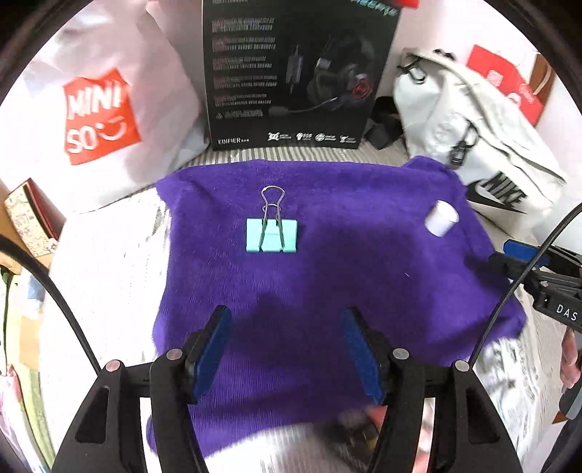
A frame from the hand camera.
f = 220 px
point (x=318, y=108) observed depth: 23 cm
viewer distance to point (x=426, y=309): 17 cm
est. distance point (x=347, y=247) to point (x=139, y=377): 18 cm
